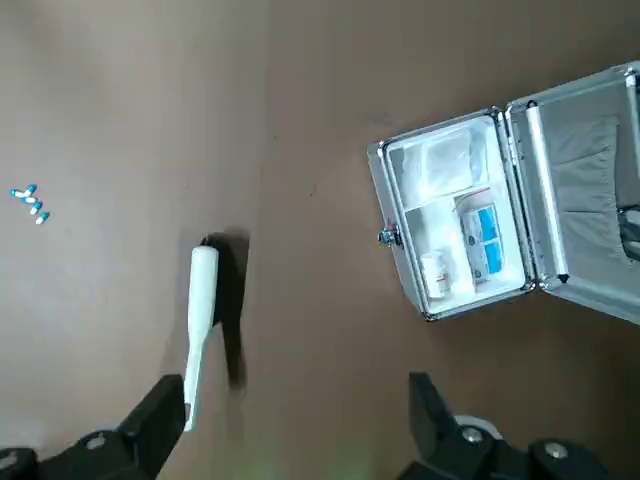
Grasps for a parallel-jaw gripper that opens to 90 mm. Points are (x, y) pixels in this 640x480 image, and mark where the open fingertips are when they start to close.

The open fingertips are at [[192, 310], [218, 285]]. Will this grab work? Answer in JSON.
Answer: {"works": false, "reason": "too_narrow"}

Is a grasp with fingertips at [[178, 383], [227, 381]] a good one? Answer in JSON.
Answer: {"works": false, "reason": "off_balance"}

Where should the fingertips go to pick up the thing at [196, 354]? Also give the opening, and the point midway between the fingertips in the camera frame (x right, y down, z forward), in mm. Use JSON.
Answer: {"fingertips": [[186, 312], [221, 316]], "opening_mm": 55, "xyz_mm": [-182, 113, 600]}

